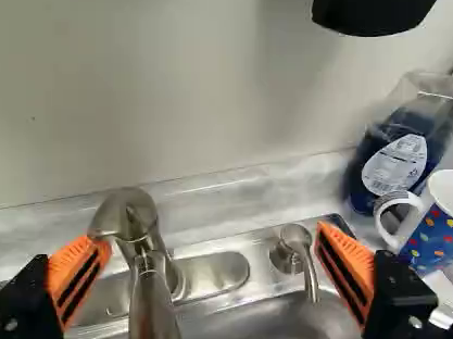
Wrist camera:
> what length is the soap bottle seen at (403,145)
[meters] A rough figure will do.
The overall length of the soap bottle seen at (403,145) works out to 0.21 meters.
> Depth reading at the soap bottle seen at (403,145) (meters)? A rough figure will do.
The distance from the camera to the soap bottle seen at (403,145) is 0.31 meters.
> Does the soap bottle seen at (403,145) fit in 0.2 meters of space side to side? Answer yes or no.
yes
